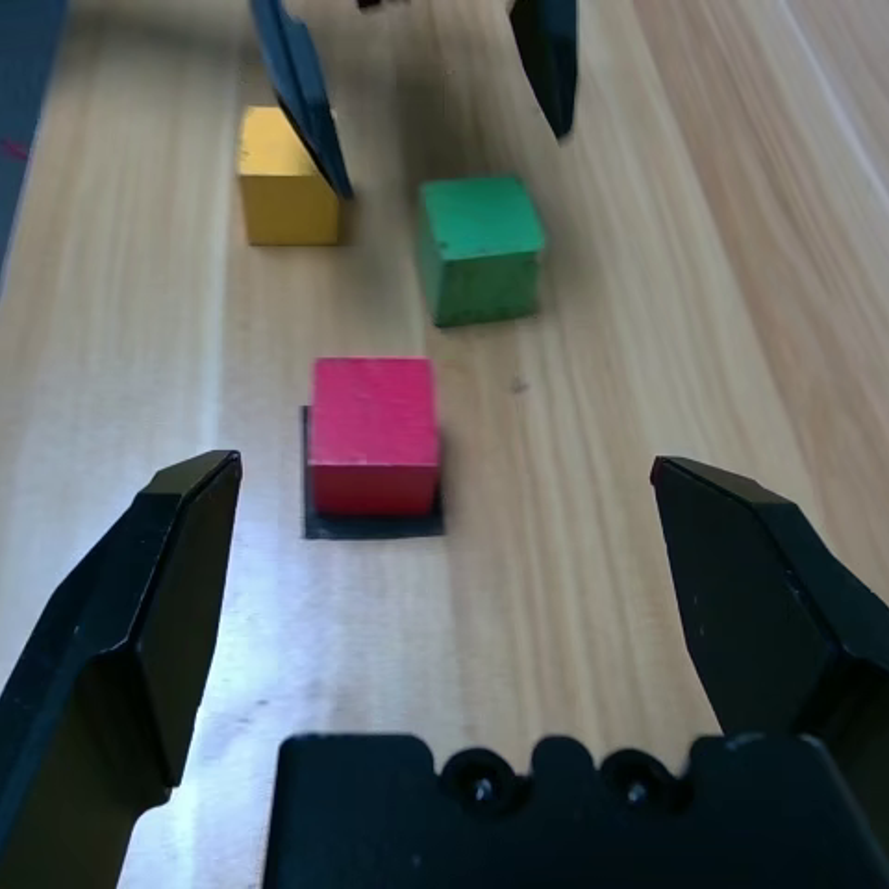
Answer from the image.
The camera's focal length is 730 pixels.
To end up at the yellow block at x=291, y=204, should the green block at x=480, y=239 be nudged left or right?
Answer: left
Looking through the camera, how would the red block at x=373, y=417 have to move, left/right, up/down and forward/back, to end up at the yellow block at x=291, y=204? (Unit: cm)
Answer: left 3.5, up 9.0, forward 6.5
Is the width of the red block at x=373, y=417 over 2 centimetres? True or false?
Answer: true
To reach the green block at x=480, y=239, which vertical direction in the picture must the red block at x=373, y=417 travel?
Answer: up
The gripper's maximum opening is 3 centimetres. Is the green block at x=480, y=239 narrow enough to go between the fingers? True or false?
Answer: false
